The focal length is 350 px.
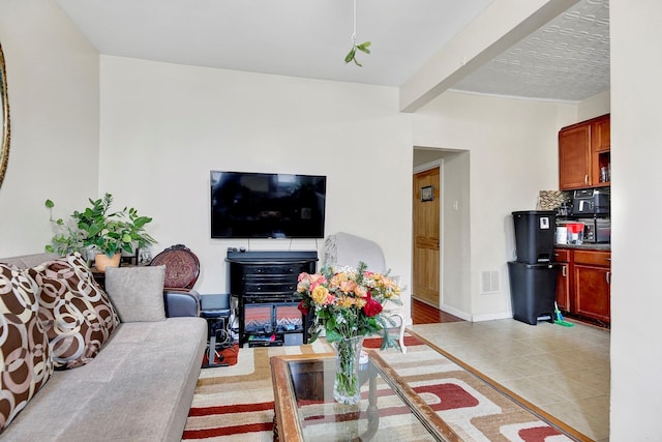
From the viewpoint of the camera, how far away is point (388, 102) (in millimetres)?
3943

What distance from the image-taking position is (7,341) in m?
1.16

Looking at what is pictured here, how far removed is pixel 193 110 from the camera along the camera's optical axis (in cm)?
343

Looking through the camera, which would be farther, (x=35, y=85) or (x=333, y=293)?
(x=35, y=85)

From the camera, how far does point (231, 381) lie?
2.46 metres

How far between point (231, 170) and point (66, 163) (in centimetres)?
133

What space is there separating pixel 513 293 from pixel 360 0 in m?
3.66

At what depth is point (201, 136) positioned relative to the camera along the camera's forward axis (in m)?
3.44

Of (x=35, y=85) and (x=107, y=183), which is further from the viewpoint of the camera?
(x=107, y=183)

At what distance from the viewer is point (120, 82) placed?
10.7 feet

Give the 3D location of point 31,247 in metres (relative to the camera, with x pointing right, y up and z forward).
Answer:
(-1.91, -0.17, 2.21)

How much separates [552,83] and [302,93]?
282 centimetres

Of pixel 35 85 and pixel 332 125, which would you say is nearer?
pixel 35 85

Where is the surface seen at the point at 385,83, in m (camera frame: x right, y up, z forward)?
(0.60, 1.53, 3.85)

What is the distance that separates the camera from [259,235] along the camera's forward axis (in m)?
3.46

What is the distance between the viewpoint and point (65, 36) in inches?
103

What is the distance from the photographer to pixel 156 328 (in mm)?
2084

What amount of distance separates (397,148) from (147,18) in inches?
104

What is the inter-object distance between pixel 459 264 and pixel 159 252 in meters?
3.50

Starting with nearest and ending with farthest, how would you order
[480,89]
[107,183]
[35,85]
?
[35,85], [107,183], [480,89]

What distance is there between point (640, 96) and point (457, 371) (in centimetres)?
209

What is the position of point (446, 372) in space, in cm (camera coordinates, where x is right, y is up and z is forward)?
(88, -116, 265)

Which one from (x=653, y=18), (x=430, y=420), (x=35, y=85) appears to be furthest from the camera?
(x=35, y=85)
